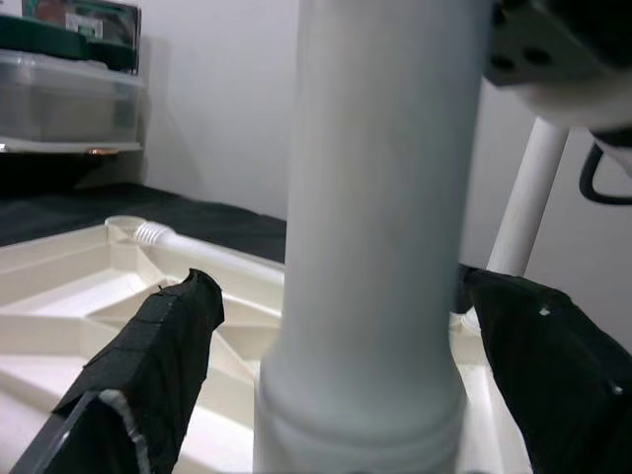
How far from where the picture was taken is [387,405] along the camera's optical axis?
0.263 feet

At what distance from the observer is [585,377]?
63mm

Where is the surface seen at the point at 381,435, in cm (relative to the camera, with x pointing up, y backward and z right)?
(-3.8, -7.8, 1.1)

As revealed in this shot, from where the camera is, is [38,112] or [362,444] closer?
[362,444]

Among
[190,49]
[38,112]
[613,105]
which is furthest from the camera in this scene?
[190,49]

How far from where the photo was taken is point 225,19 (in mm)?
814

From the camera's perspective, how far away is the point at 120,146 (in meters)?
0.841

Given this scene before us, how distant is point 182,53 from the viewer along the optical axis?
0.841 m

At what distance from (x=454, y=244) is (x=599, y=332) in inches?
1.15

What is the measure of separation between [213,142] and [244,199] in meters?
0.138

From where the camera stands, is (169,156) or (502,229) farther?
(169,156)

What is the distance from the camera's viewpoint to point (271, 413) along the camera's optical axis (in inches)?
3.41

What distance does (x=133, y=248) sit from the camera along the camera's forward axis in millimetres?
477

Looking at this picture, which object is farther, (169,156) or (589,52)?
(169,156)

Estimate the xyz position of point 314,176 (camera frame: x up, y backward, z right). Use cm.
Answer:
(1.1, -7.6, -0.2)

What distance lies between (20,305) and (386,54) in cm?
42.3

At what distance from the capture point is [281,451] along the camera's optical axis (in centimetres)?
8.4

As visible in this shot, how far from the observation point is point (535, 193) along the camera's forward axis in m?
0.419

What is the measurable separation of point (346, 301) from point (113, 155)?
93.9 cm

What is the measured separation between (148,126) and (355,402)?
93.1cm

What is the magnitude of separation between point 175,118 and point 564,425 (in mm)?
921

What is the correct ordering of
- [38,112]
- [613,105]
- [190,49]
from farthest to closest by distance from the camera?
[190,49] → [38,112] → [613,105]

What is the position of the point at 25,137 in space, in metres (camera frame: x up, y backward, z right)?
(0.164, -0.665, -0.495)
